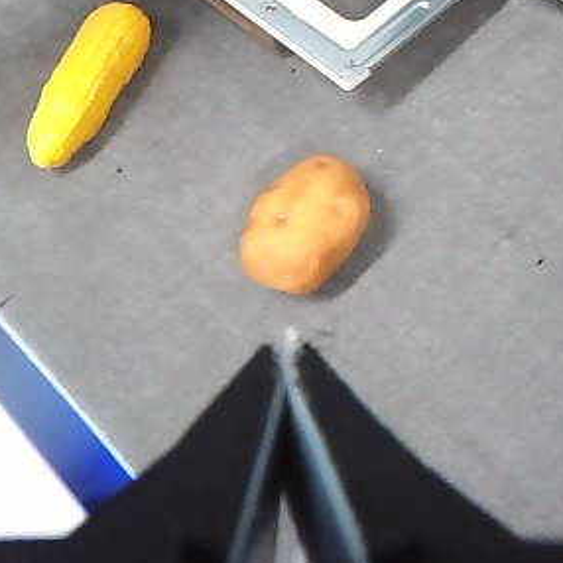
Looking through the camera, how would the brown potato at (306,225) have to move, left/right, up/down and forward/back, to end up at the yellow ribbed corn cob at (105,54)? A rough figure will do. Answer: Left 13 centimetres / up 11 centimetres / forward 9 centimetres.
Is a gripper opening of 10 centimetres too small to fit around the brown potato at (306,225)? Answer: No.
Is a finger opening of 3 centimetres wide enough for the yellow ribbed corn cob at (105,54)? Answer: No.
